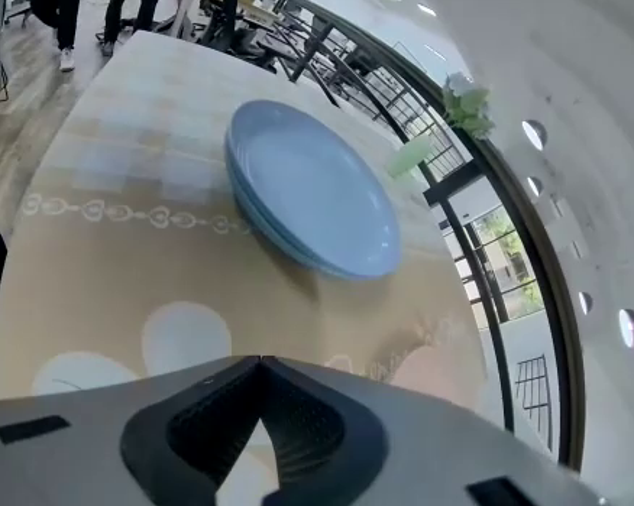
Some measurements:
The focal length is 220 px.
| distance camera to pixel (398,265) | 35.3cm. |
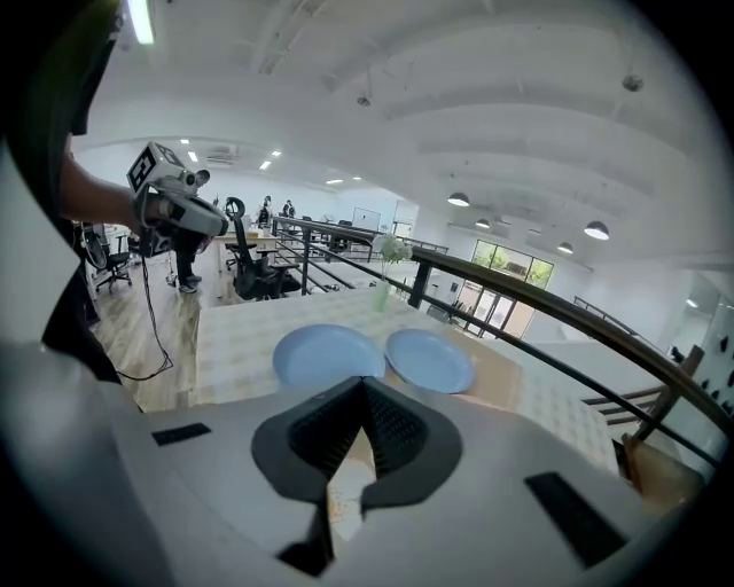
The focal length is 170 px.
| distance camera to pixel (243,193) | 368.2cm. |
